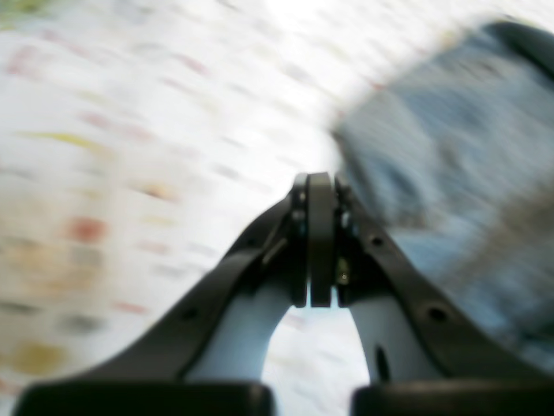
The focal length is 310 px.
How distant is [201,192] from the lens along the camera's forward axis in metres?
0.185

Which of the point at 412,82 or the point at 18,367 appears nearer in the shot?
the point at 18,367

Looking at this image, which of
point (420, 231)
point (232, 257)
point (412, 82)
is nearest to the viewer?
point (232, 257)

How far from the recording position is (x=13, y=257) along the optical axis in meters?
0.162

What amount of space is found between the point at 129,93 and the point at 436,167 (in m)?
0.198

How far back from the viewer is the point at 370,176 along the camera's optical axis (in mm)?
196

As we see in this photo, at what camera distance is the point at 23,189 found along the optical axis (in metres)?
0.171

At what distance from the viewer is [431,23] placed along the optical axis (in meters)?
0.248

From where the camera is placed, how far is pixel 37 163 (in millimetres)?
175

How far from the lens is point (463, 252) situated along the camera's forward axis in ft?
0.631

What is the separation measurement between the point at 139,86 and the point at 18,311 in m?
0.129

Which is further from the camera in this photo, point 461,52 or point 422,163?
point 461,52

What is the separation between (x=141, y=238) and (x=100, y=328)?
0.046m

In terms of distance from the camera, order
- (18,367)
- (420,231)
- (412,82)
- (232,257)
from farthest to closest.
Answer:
1. (412,82)
2. (420,231)
3. (18,367)
4. (232,257)

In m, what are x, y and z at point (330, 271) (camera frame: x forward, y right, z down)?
(0.095, 0.017, 0.020)

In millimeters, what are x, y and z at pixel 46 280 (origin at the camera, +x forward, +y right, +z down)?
(162, -108, 34)

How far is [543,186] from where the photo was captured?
215 millimetres

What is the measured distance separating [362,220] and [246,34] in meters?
0.179

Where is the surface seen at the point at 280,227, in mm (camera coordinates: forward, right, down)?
(93, 1, 6)

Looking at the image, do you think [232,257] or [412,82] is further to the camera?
[412,82]

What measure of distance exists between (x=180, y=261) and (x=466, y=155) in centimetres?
20.3

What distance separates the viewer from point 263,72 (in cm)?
21.2

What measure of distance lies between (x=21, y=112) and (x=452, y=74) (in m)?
0.283
